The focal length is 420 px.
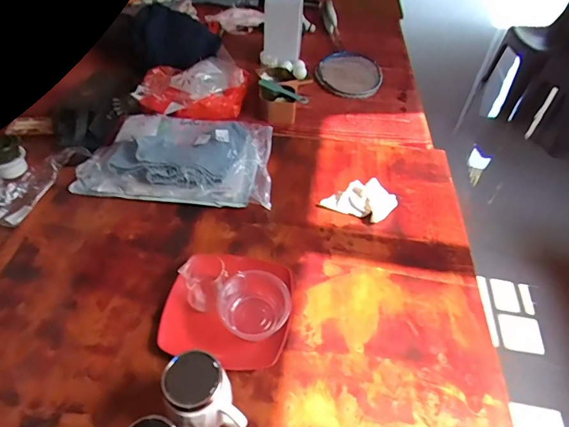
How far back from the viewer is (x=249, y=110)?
1.104 metres

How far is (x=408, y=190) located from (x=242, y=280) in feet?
1.480

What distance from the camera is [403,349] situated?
68.2cm

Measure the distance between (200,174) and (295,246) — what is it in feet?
0.829

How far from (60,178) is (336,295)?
646 millimetres

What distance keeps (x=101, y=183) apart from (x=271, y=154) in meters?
0.383

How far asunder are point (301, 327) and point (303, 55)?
99.0 centimetres

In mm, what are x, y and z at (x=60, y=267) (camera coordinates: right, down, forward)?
(-412, 99, 763)

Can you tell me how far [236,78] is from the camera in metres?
1.141

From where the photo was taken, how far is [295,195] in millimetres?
919

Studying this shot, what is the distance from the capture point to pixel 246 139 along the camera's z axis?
1.003 m

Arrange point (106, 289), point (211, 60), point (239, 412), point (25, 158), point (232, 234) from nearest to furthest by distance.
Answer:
1. point (239, 412)
2. point (106, 289)
3. point (232, 234)
4. point (25, 158)
5. point (211, 60)

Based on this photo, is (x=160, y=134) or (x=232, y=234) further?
(x=160, y=134)

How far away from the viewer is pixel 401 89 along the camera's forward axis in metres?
1.201

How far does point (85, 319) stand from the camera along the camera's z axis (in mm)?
697

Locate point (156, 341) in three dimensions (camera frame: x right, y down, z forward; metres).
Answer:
(-0.208, 0.207, 0.674)

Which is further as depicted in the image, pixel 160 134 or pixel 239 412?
pixel 160 134

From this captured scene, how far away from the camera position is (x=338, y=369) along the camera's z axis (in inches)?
25.68

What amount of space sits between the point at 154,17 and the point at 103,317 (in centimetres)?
85.8

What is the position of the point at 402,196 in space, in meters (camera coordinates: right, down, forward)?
(0.258, -0.037, 0.909)

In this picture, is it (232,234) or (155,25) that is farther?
(155,25)

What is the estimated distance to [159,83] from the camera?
43.48 inches

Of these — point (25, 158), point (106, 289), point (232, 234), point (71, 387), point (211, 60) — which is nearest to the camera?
point (71, 387)
